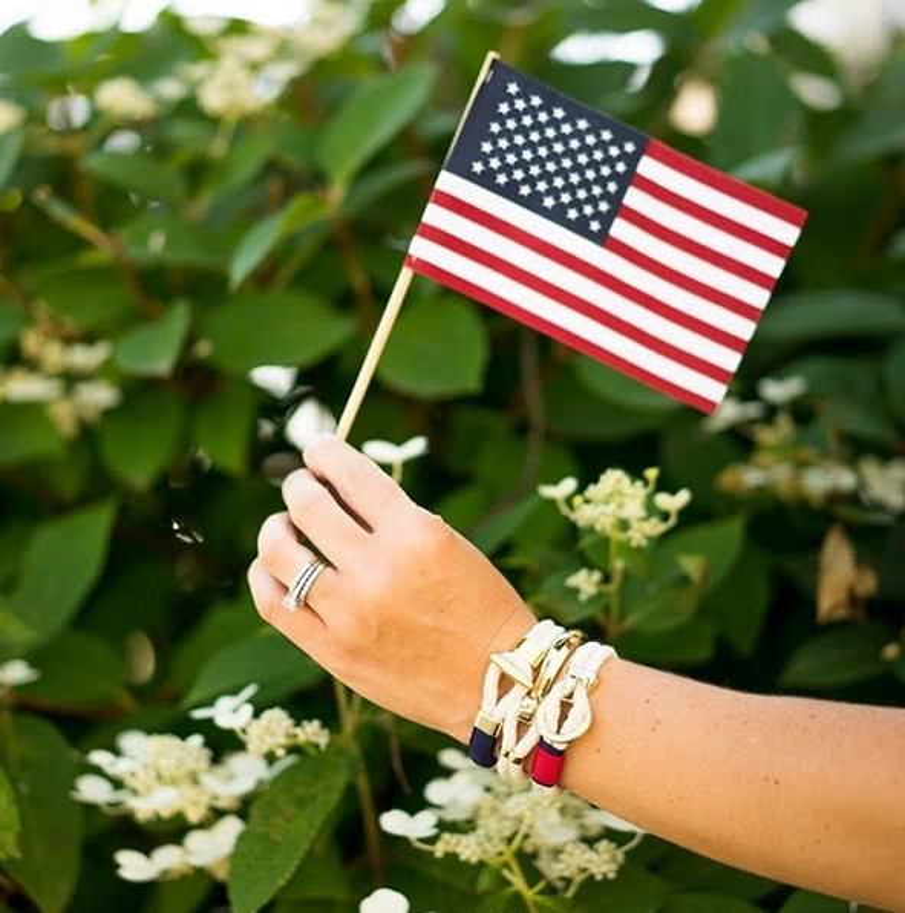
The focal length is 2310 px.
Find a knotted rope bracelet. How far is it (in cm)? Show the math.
Location: (575, 716)
Edge pixels: (536, 785), (596, 642)
Apparent size = sqrt((596 - 536)**2 + (785 - 642)**2) = 155 px
Physical size ~ 5.6 cm
Depth = focal length * physical size / apparent size = 2310 * 5.6 / 155 = 83.5 cm
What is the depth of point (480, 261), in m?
0.986
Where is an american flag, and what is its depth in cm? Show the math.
Location: (602, 238)
Edge pixels: (449, 158), (758, 317)
Apparent size = sqrt((758 - 449)**2 + (317 - 158)**2) = 348 px
Physical size ~ 15.0 cm
Depth = focal length * physical size / apparent size = 2310 * 15.0 / 348 = 99.6 cm
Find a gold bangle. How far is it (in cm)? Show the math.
Location: (550, 671)
Edge pixels: (521, 720), (576, 630)
Apparent size = sqrt((576 - 521)**2 + (720 - 630)**2) = 105 px
Physical size ~ 3.9 cm
Depth = focal length * physical size / apparent size = 2310 * 3.9 / 105 = 85.8 cm
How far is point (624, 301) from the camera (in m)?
1.003
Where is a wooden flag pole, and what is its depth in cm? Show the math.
Location: (395, 299)
Edge pixels: (340, 437), (493, 51)
Apparent size = sqrt((493 - 340)**2 + (437 - 51)**2) = 415 px
Physical size ~ 16.9 cm
Depth = focal length * physical size / apparent size = 2310 * 16.9 / 415 = 94.1 cm
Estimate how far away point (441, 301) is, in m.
1.313
